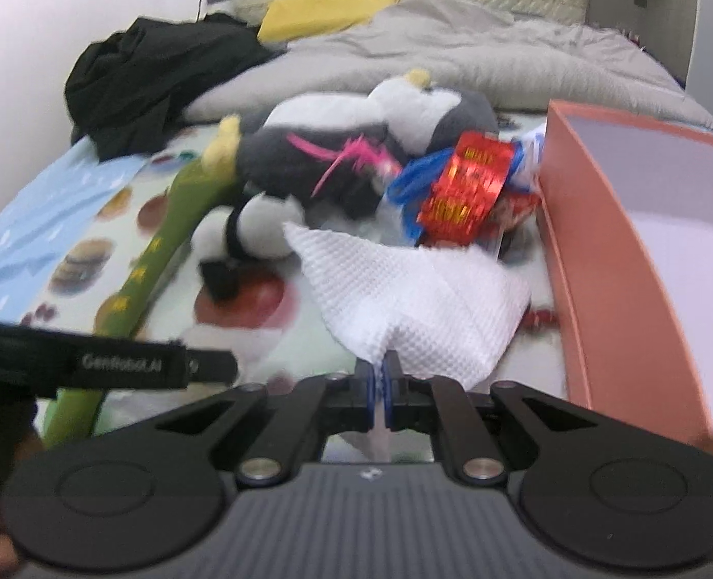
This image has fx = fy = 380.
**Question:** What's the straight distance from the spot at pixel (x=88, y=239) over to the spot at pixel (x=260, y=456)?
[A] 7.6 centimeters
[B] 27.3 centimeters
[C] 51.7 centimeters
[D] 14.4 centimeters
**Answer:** C

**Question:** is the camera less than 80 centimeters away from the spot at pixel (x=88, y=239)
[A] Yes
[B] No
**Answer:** A

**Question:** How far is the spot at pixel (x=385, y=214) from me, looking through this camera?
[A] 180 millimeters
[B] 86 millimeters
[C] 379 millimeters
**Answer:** C

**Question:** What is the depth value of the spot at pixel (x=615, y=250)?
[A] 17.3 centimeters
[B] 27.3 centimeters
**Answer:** A

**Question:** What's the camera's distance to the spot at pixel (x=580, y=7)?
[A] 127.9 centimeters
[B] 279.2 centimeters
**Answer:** A

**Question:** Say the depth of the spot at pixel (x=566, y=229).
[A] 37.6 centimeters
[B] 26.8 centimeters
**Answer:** B

